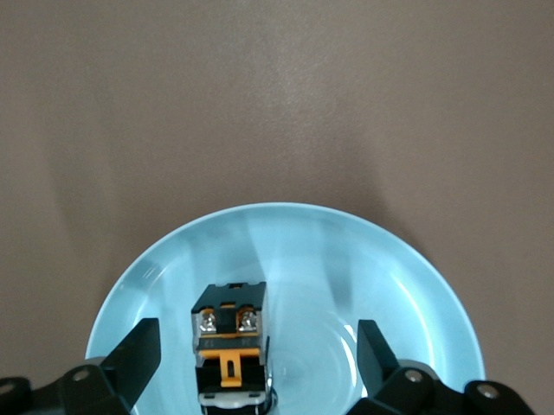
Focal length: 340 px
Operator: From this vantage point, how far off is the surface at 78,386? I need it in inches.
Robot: 3.9in
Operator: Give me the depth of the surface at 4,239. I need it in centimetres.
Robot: 17.0cm
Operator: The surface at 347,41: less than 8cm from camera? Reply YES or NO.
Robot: NO
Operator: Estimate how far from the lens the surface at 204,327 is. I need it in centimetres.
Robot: 13.7cm
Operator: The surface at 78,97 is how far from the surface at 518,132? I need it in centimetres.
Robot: 21.1cm
